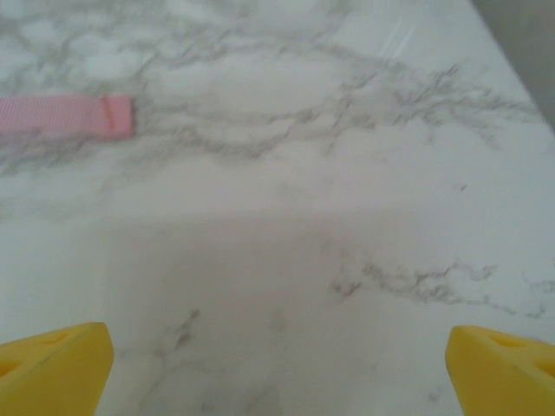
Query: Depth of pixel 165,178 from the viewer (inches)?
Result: Approximately 7 inches.
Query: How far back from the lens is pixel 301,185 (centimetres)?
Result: 18 centimetres, roughly.
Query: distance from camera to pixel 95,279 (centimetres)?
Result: 14 centimetres from the camera.
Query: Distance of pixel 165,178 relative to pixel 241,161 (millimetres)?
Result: Looks like 40 millimetres.
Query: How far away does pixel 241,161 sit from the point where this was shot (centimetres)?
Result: Its depth is about 18 centimetres.
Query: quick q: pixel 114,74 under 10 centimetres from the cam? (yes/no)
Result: no
